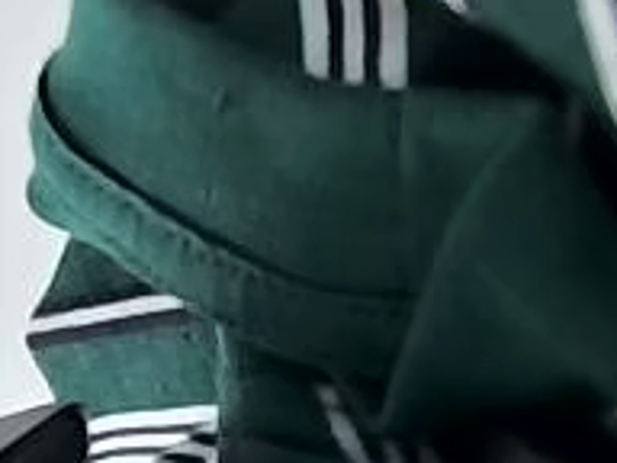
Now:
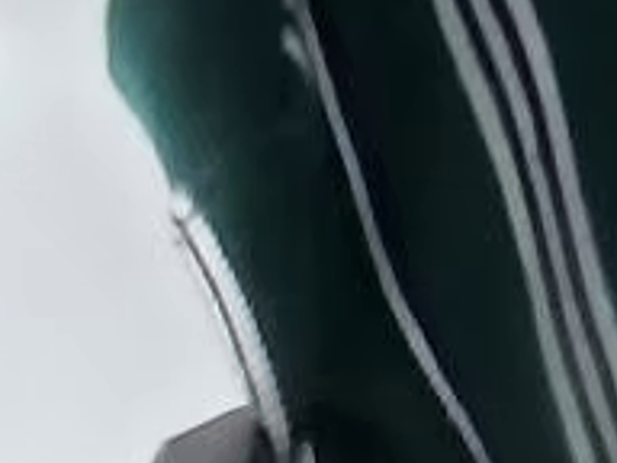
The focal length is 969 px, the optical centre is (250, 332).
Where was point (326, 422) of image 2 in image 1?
on the gripper
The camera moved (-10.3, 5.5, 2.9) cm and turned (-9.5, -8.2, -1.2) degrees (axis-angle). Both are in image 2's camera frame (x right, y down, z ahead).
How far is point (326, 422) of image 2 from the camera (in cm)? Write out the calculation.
Match in image 1: it moves with the camera, so can't triangulate
Estimated depth ≈ 9.3 cm
